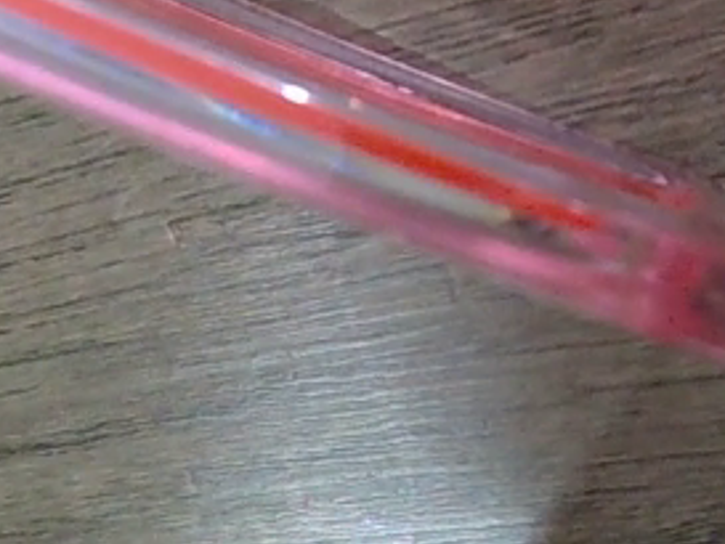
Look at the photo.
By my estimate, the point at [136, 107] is four inches from the camera.
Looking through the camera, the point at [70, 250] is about four inches away.
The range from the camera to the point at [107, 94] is four inches.
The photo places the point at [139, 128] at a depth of four inches.
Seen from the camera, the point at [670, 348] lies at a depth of three inches.
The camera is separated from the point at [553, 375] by three inches.
